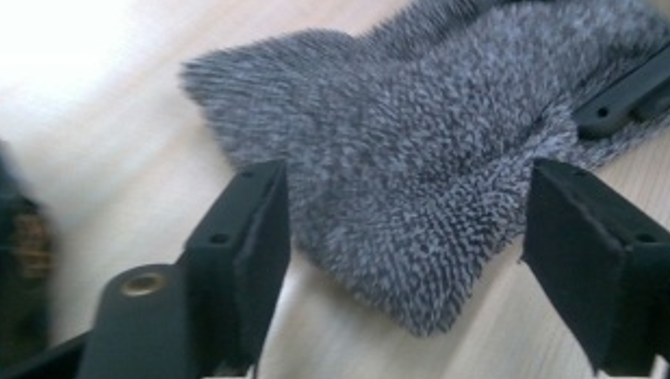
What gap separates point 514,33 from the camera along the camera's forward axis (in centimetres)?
15.2

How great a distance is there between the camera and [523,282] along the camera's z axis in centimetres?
14.2

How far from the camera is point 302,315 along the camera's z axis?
136 millimetres

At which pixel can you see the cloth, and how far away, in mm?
(423, 154), 135 mm

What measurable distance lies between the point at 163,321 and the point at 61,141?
0.122 m

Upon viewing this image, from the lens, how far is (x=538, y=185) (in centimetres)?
9.0

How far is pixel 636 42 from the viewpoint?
146 millimetres

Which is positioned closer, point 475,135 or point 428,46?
point 475,135

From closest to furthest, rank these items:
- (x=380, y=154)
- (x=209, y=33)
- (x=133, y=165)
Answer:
(x=380, y=154)
(x=133, y=165)
(x=209, y=33)

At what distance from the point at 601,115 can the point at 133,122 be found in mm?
152

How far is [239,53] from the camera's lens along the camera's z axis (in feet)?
0.506

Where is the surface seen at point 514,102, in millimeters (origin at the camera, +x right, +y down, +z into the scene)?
(58, -28, 146)

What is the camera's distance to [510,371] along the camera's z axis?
0.431 ft

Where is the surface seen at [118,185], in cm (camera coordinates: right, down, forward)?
(-6.7, -0.2, 15.0)

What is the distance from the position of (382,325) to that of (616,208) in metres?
0.078

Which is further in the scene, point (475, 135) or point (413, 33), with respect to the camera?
point (413, 33)

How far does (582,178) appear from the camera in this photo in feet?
0.278
